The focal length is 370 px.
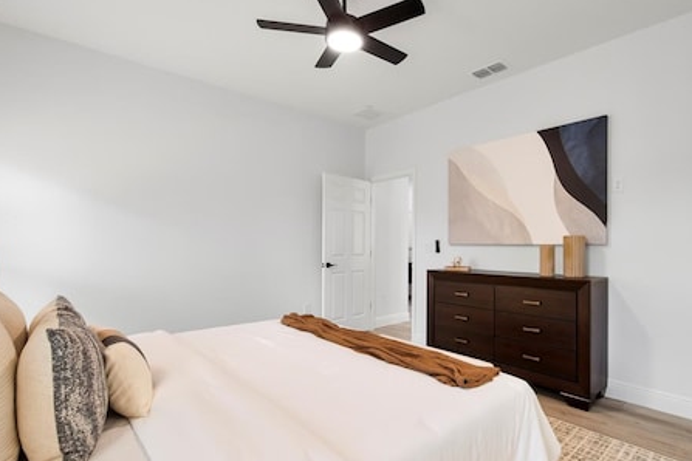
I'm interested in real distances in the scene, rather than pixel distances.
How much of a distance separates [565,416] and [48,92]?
465cm

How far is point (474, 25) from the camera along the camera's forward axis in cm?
271

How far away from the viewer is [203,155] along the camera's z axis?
157 inches

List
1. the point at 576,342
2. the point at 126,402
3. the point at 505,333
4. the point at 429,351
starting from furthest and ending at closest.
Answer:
the point at 505,333 > the point at 576,342 > the point at 429,351 > the point at 126,402

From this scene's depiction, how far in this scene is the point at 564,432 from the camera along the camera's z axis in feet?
7.22

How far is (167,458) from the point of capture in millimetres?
1051

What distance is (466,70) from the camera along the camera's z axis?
340 centimetres

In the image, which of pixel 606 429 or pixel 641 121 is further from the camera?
pixel 641 121

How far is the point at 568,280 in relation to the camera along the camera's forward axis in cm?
257

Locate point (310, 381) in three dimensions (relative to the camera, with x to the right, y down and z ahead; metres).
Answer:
(-0.14, 0.66, 1.63)

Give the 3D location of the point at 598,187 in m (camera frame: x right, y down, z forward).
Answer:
(2.06, -0.34, 2.81)

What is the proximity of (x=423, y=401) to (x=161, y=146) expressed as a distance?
3.45m

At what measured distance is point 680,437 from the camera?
2.07 m

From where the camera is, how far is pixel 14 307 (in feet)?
5.01

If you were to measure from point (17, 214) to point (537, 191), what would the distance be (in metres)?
4.23

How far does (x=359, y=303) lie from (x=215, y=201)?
2.23 meters

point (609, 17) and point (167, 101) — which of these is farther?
point (167, 101)

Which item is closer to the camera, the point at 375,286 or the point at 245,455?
the point at 245,455

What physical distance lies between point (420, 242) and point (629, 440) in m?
2.76

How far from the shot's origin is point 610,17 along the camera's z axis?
2.51 m

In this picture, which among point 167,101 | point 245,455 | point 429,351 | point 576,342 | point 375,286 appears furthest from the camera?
point 375,286

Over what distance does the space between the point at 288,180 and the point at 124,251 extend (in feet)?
5.95

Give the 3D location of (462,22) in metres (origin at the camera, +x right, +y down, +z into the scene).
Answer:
(0.86, -1.50, 2.68)
